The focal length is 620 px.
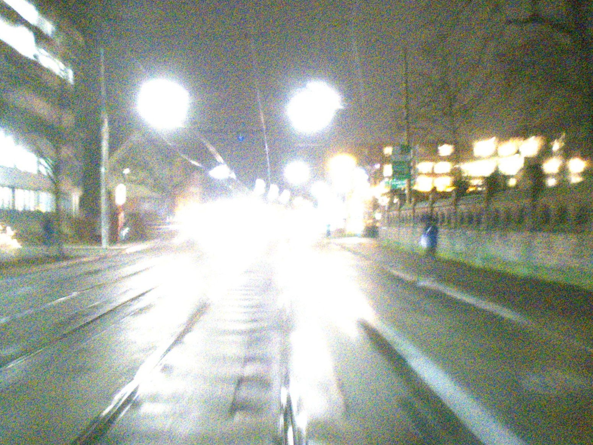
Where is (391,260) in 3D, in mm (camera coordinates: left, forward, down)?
(-4000, 25832, 1509)

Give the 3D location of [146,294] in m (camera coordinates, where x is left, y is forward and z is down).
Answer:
(3.29, 13.52, 1.50)

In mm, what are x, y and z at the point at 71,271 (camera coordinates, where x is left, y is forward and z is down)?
(7558, 20622, 1564)

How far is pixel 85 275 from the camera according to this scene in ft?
60.6

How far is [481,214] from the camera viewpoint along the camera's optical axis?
821 inches

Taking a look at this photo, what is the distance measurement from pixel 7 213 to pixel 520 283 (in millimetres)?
35076

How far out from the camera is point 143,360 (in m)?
6.96

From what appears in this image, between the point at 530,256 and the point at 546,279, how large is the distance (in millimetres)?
996

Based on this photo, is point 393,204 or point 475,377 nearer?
point 475,377

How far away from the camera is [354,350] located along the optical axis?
7.81 metres

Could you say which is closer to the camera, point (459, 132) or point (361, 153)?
point (459, 132)

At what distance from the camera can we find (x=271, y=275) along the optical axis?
19.1 metres

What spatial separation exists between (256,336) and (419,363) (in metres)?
2.35

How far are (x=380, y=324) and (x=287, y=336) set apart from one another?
1.87 m

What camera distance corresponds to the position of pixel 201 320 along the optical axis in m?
9.64

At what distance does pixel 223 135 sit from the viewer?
1383 inches

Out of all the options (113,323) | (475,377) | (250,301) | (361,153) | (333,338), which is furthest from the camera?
(361,153)

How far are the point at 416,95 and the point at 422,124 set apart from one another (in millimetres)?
2422

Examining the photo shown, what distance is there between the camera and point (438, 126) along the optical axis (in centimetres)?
3081

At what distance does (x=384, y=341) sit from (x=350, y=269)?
1325 centimetres

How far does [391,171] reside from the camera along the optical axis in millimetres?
32628

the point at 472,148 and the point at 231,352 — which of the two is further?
the point at 472,148

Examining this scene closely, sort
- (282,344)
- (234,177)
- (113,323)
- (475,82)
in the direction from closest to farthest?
1. (282,344)
2. (113,323)
3. (475,82)
4. (234,177)
